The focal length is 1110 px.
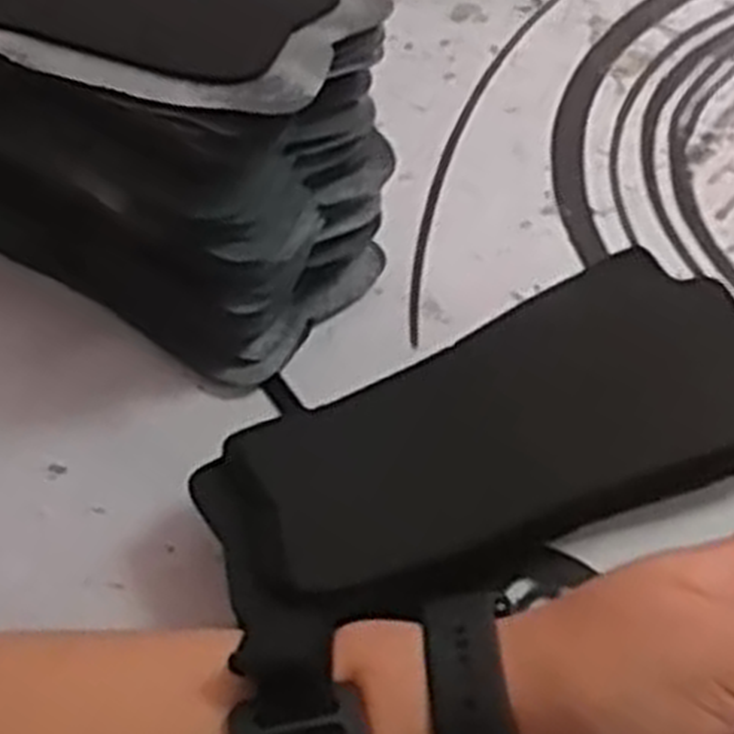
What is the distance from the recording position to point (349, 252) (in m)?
0.471

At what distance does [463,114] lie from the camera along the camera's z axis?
1.864 ft

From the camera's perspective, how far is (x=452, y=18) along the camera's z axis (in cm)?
62.5

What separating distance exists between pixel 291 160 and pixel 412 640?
0.591 ft

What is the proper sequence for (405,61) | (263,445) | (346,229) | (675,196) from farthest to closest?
(405,61), (675,196), (346,229), (263,445)

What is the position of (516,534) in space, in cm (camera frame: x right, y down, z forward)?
(4.9, 5.5, 38.3)

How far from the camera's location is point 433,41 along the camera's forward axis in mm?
611

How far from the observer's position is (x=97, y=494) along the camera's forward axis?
0.438 meters

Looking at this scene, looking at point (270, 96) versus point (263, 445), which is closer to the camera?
point (270, 96)

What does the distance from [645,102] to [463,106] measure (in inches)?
3.61

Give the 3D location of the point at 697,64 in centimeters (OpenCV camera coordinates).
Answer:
(17.4, -15.9, 58.2)

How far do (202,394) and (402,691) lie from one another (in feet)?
0.605

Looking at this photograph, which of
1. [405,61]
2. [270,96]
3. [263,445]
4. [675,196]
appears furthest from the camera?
[405,61]

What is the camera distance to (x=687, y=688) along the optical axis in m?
0.296

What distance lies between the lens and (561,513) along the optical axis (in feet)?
1.256

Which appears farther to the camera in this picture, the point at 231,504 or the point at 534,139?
the point at 534,139

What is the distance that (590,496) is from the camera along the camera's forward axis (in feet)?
1.256

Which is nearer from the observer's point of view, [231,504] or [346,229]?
[231,504]

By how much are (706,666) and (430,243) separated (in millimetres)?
259

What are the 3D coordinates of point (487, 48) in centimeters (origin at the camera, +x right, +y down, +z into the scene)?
(6.7, -17.7, 60.8)

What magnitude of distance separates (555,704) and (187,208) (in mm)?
201

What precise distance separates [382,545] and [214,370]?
0.412ft

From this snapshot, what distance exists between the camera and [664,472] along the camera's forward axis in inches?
15.30
